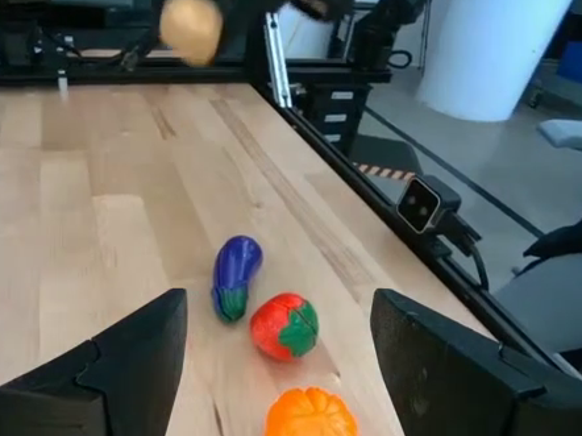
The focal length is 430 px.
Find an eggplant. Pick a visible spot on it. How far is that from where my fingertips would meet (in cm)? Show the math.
Where the fingertips would meet: at (279, 309), depth ≈ 11.0 cm
Eggplant: at (240, 254), depth ≈ 32.8 cm
Ahead = object depth - fingertip depth = 32.8 - 11.0 = 21.8 cm
Right of the fingertips ≈ -1.0 cm
Down from the fingertips ≈ -0.4 cm
Straight-line distance = √(ahead² + right² + down²) = √(21.8² + (-1.0)² + (-0.4)²) = 21.8 cm
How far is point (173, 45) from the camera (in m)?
0.291
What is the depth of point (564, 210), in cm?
217.7
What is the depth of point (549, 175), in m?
2.474
